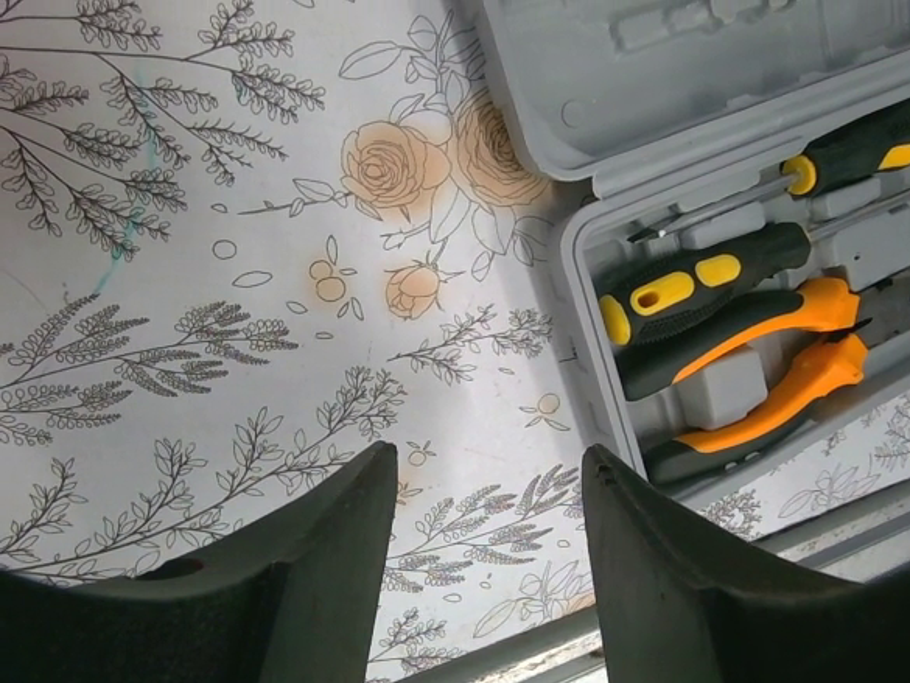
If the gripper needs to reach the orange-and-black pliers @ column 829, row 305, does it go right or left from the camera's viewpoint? right
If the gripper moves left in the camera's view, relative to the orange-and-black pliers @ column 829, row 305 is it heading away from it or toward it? away from it
